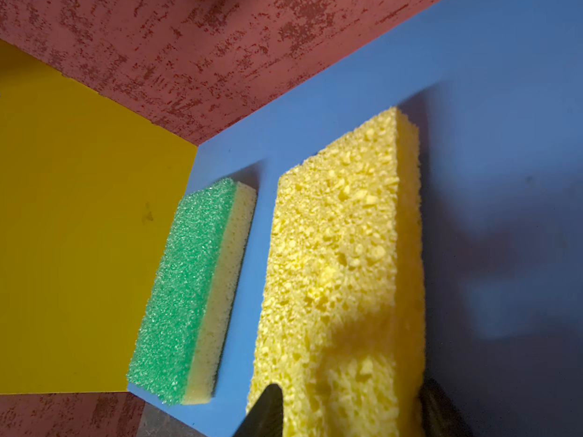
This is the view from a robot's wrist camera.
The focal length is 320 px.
What distance is the green-topped sponge seen at (189, 289) from the camera at (millimetres)? Tell me briefly.
The green-topped sponge seen at (189, 289) sits about 192 millimetres away.
What depth would a depth sensor at the camera report for point (439, 386) (millimetres)? Tell me briefly.
I'd say 83 millimetres.
What's the range from the camera to the yellow sponge seen at (341, 265) (millimetres)? Tell me briefly.
Maybe 105 millimetres.
From the camera, how far is point (126, 191) (millimetres)? Tell me briefly.
281 millimetres from the camera.
How far are point (90, 217) and point (126, 191) from each other (millimetres)? Tell me briefly.
roughly 31 millimetres
depth of point (206, 201)
I need it in millimetres. Tell me briefly.
Around 214 millimetres.
